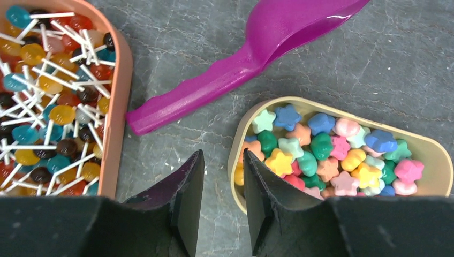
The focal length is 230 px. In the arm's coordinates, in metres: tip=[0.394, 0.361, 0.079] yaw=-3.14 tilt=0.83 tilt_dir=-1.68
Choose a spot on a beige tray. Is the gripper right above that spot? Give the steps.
Beige tray: at (436, 156)
Spot straight below the gripper: (215, 142)
Offset right in the image ≈ 0.190 m
Offset up in the image ≈ -0.010 m
Image right, in the arm's axes = (cos(yaw), sin(yaw)) = (cos(-3.14), sin(-3.14)) = (-1.000, -0.002)
Image up, in the arm's axes = (-sin(yaw), cos(yaw)) = (0.002, -1.000)
Move = offset right × image right + offset up × image up = 0.190 × (-1.000, -0.002) + (-0.010) × (0.002, -1.000) = (-0.190, 0.010) m
New position = tip + move = (0.394, 0.361) + (-0.190, 0.010) = (0.204, 0.371) m
Distance to move = √((-0.190)² + 0.010²) = 0.190 m
Lined up (within 0.02 m)? 0.190 ≥ 0.02, so no
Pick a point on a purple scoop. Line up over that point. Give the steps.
Purple scoop: at (257, 53)
Spot straight below the gripper: (215, 142)
Offset right in the image ≈ 0.027 m
Offset up in the image ≈ 0.070 m
Image right, in the arm's axes = (cos(yaw), sin(yaw)) = (cos(-3.14), sin(-3.14)) = (-1.000, -0.002)
Image up, in the arm's axes = (-sin(yaw), cos(yaw)) = (0.002, -1.000)
Move = offset right × image right + offset up × image up = 0.027 × (-1.000, -0.002) + 0.070 × (0.002, -1.000) = (-0.027, -0.070) m
New position = tip + move = (0.394, 0.361) + (-0.027, -0.070) = (0.367, 0.291) m
Distance to move = √((-0.027)² + (-0.070)²) = 0.075 m
Lined up before moving (within 0.02 m)? 0.075 ≥ 0.02, so no
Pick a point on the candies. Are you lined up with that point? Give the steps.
Candies: at (332, 150)
Spot straight below the gripper: (215, 142)
Offset right in the image ≈ 0.101 m
Offset up in the image ≈ -0.006 m
Image right, in the arm's axes = (cos(yaw), sin(yaw)) = (cos(-3.14), sin(-3.14)) = (-1.000, -0.002)
Image up, in the arm's axes = (-sin(yaw), cos(yaw)) = (0.002, -1.000)
Move = offset right × image right + offset up × image up = 0.101 × (-1.000, -0.002) + (-0.006) × (0.002, -1.000) = (-0.101, 0.006) m
New position = tip + move = (0.394, 0.361) + (-0.101, 0.006) = (0.293, 0.367) m
Distance to move = √((-0.101)² + 0.006²) = 0.101 m
Lined up (within 0.02 m)? 0.101 ≥ 0.02, so no
